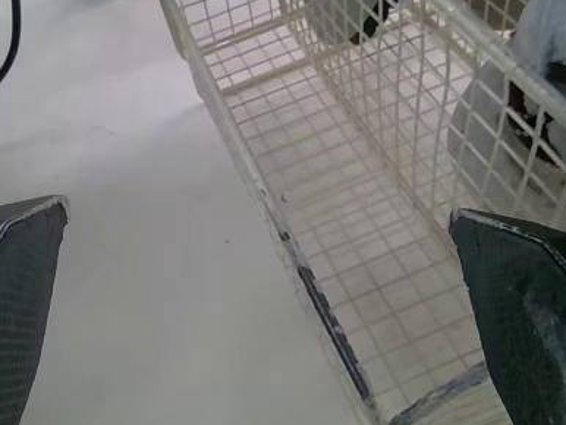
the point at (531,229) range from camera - 87 mm
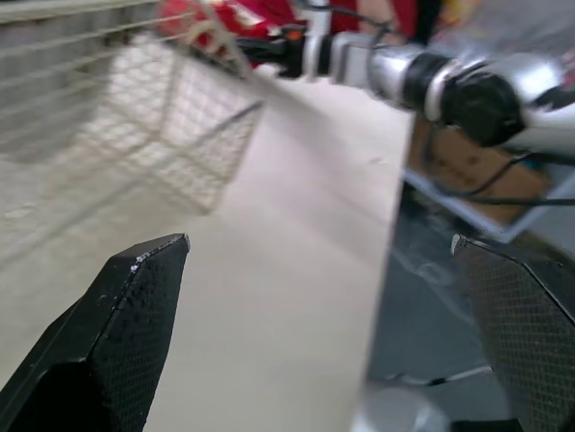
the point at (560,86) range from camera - 319 mm
